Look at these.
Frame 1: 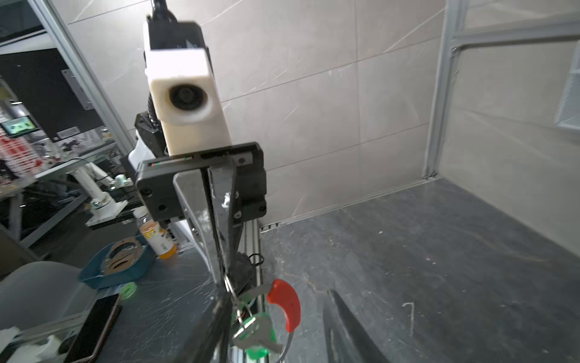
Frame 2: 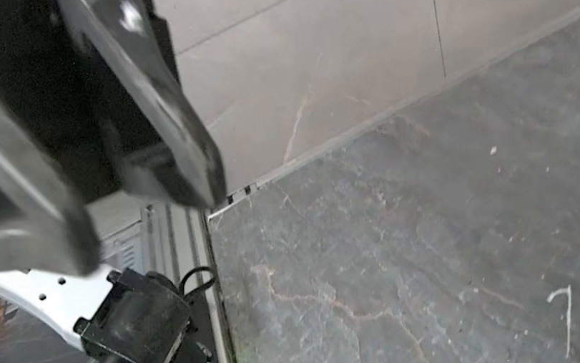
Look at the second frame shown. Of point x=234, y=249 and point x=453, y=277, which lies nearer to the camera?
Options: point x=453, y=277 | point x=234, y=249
point x=453, y=277
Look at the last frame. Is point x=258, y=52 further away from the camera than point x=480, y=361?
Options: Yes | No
Yes
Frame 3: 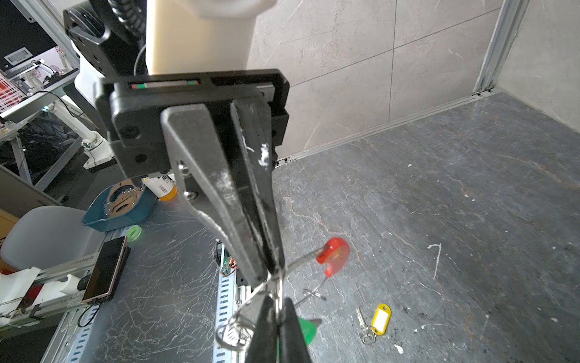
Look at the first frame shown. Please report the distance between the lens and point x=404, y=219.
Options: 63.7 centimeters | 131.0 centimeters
63.7 centimeters
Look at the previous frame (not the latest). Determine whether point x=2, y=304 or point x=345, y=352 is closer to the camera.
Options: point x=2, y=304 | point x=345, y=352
point x=345, y=352
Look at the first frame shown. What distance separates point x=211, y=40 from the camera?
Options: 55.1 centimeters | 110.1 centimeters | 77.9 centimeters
55.1 centimeters
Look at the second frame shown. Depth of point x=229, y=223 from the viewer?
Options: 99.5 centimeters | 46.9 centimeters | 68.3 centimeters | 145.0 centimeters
68.3 centimeters
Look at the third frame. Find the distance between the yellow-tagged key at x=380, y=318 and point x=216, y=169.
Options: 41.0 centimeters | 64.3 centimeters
41.0 centimeters
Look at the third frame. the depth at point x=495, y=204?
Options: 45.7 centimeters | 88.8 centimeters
45.7 centimeters
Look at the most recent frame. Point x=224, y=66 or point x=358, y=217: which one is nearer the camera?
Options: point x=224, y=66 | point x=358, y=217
point x=224, y=66
